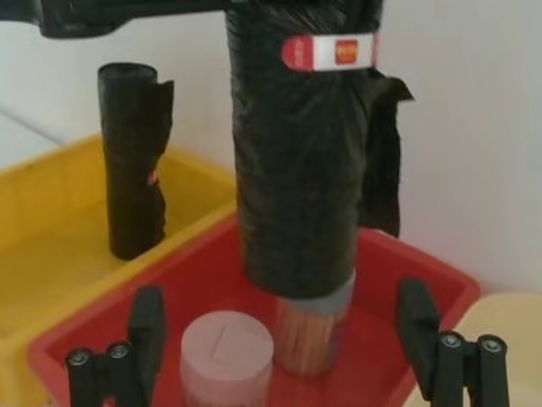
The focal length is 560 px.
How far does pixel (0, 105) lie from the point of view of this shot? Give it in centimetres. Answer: 70.6 centimetres
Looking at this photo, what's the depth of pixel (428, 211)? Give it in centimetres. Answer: 41.2 centimetres
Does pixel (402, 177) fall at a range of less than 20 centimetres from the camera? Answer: no
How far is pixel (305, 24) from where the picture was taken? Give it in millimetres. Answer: 156 millimetres
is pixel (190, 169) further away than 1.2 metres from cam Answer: no
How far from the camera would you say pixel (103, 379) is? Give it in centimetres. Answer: 14.4 centimetres
